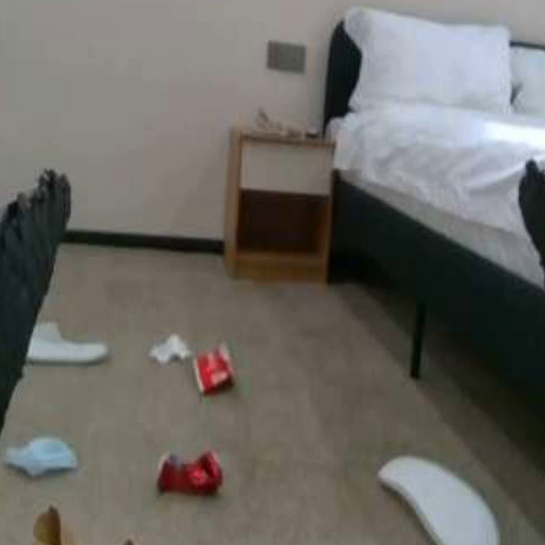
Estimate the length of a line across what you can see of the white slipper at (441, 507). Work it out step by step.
Actual span ≈ 10.5 cm
Endpoints: (423, 524), (467, 484)
Span in the image = √((467 − 423)² + (524 − 484)²) = 59 px
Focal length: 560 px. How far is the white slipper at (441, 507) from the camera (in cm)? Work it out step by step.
Depth = focal length × actual span ÷ span in the image = 560 × 10.5 ÷ 59 = 99.7 cm
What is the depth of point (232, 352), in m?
1.602
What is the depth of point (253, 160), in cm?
219.0
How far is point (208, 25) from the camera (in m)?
2.430
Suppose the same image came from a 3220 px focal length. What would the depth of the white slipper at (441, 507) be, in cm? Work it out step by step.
Depth = focal length × actual span ÷ span in the image = 3220 × 10.5 ÷ 59 = 573.1 cm
